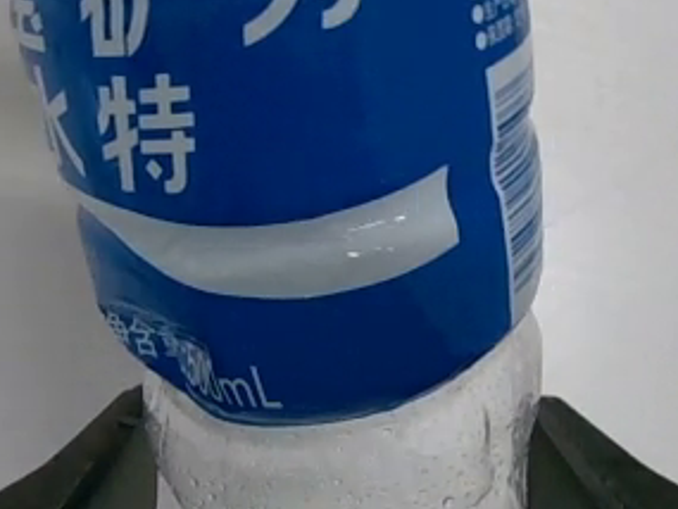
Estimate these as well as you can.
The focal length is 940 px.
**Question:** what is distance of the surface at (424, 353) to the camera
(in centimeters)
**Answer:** The camera is 10.8 cm from the surface at (424, 353).

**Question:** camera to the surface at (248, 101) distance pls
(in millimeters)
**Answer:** It's 93 mm away.

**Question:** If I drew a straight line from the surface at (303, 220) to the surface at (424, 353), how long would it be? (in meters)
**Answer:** About 0.023 m, straight-line.

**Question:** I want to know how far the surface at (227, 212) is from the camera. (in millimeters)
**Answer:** Close to 98 mm.

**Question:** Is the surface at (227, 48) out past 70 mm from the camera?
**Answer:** yes

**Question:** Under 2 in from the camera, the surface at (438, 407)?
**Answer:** no

